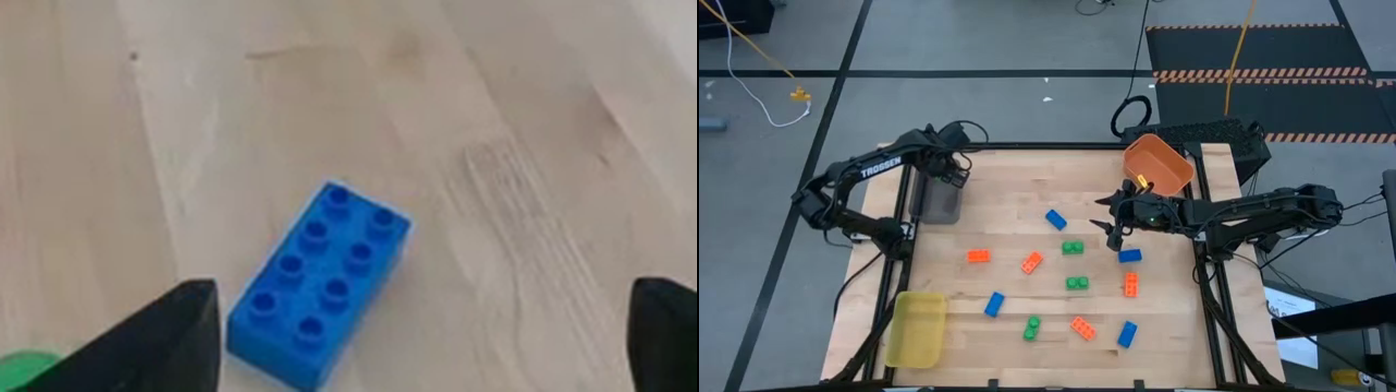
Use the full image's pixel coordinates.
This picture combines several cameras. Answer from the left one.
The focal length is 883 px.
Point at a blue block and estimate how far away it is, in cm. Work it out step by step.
Pixel: (320, 281)
Edges: (264, 370), (366, 197)
Span in the image = √((366 - 264)² + (370 - 197)²) = 201 px
True span ≈ 6.5 cm
Depth = focal length × true span / span in the image = 883 × 6.5 / 201 = 28.6 cm
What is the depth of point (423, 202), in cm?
31.6
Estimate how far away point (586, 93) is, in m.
0.366
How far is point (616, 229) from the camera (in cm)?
31.8
